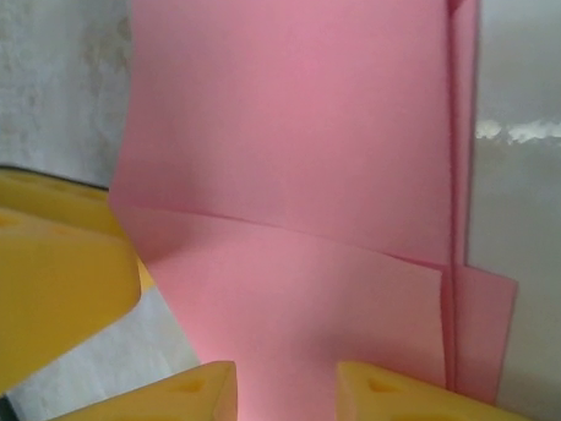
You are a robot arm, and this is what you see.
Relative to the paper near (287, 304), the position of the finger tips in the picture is lower.
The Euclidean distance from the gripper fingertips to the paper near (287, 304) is 2 cm.
